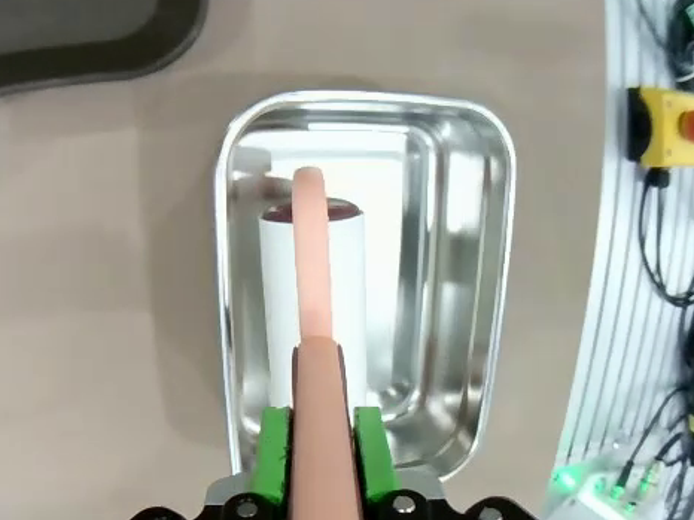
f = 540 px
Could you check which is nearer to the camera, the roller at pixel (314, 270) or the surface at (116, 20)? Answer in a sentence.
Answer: The roller at pixel (314, 270) is nearer.
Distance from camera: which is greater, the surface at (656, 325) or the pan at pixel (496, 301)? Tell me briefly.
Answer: The surface at (656, 325), I'd say.
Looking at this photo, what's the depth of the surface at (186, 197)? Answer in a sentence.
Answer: I'd estimate 238 mm.
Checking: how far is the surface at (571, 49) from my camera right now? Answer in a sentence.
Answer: The surface at (571, 49) sits about 290 mm away.
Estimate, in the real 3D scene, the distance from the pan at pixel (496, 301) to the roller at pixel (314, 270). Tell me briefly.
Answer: Roughly 103 mm.
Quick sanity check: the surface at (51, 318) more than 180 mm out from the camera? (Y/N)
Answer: Y
